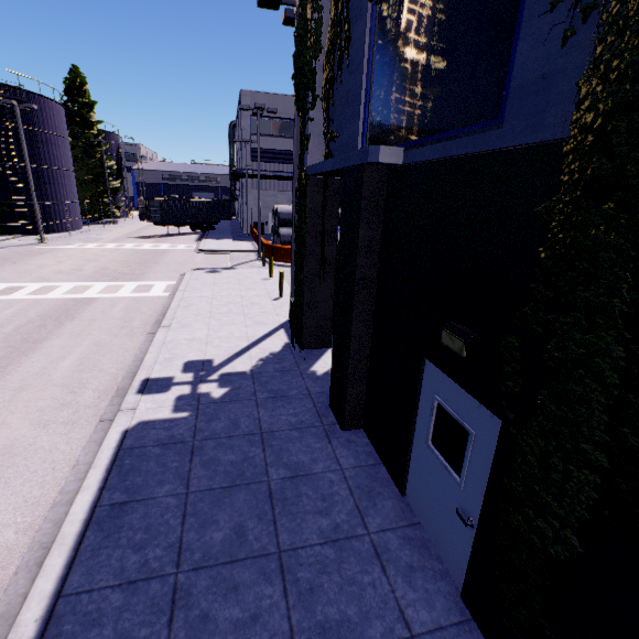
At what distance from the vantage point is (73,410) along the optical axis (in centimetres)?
782

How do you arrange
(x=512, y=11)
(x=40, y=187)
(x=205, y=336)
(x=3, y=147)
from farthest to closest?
(x=40, y=187)
(x=3, y=147)
(x=205, y=336)
(x=512, y=11)

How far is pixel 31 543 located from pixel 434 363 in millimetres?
5929

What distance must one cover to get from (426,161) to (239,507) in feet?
18.2

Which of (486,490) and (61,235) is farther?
(61,235)

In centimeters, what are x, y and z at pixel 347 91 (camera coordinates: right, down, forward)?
(59, -473, 723)

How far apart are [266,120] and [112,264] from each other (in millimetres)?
25863

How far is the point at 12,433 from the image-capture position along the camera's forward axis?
703 cm

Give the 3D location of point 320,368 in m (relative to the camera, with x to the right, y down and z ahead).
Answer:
(0.02, 1.33, 9.64)

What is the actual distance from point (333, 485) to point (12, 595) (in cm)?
417

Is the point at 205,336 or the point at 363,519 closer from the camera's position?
the point at 363,519

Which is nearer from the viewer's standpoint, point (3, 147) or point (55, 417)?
point (55, 417)

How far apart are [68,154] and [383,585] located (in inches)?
1829

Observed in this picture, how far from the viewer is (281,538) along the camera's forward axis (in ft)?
15.9

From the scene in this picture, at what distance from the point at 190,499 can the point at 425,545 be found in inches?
136

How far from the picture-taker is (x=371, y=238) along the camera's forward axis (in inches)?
233

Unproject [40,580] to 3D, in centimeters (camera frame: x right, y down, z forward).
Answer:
(-327, 305, 421)

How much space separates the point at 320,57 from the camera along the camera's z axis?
8310 mm

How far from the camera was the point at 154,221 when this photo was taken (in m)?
36.6

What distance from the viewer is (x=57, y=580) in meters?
4.21

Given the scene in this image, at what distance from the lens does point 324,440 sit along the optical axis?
6.83m

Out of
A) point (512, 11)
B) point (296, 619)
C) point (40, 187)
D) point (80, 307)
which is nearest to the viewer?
point (512, 11)

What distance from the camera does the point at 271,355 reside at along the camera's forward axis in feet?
33.8
